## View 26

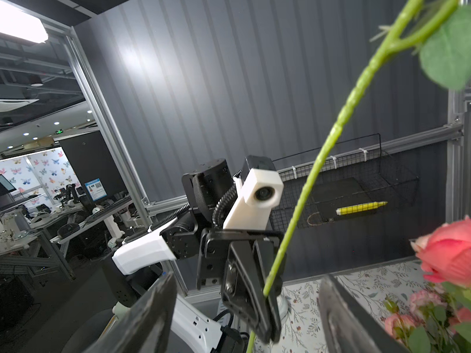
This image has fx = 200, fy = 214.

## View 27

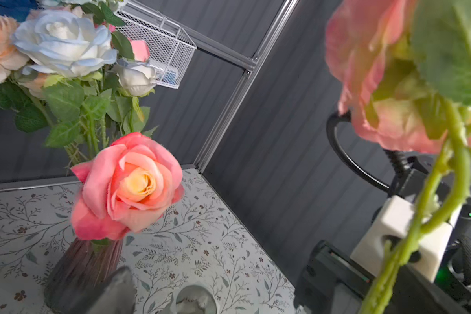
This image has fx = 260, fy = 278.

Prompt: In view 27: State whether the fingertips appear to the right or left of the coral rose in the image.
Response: right

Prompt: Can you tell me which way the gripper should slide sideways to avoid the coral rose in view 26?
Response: left

